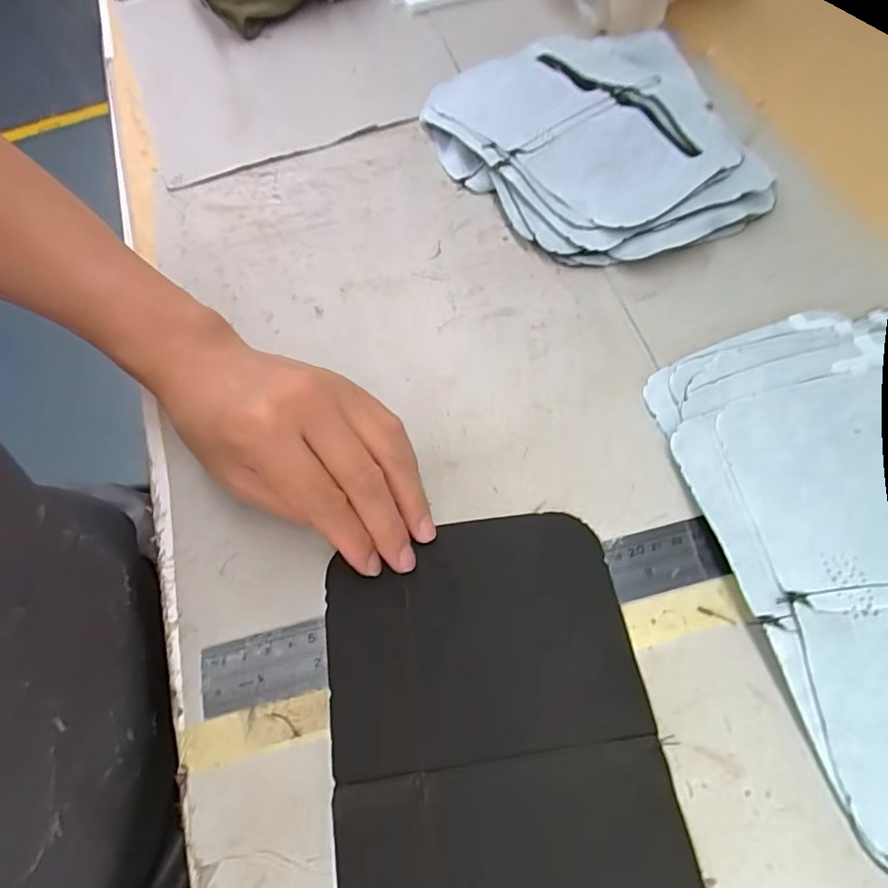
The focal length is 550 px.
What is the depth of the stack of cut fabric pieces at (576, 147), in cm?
38.0
